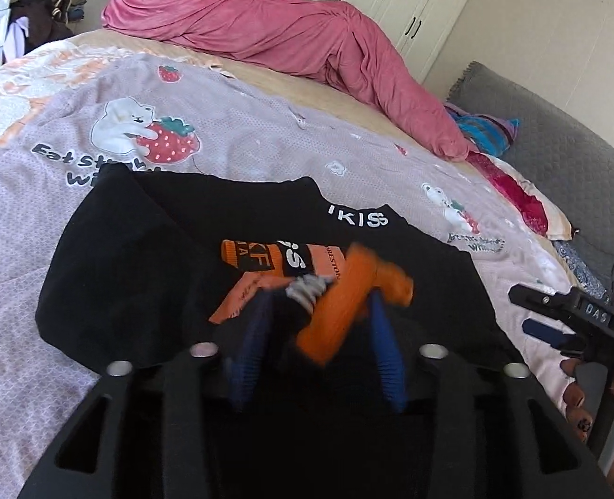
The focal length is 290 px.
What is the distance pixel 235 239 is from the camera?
238 millimetres

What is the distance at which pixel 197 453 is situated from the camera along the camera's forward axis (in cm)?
4.4

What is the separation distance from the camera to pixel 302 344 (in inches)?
4.32

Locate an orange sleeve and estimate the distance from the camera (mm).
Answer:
(341, 307), 115 mm

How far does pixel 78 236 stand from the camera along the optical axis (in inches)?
6.53

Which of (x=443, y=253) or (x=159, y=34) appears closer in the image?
(x=443, y=253)

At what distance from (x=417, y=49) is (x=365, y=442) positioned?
3096 mm

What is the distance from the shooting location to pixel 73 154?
0.220m

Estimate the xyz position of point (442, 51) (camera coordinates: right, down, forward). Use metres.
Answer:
(1.379, -1.991, 2.196)

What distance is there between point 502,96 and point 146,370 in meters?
2.164

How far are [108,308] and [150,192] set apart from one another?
119 millimetres

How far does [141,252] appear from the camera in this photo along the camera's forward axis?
179mm

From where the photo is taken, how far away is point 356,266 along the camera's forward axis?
124mm

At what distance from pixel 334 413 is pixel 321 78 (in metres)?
1.255

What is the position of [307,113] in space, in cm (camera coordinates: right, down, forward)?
(0.1, -32.0, 62.9)

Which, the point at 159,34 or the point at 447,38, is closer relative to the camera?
the point at 159,34

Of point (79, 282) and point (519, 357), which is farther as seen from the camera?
point (519, 357)

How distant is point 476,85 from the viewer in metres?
1.595
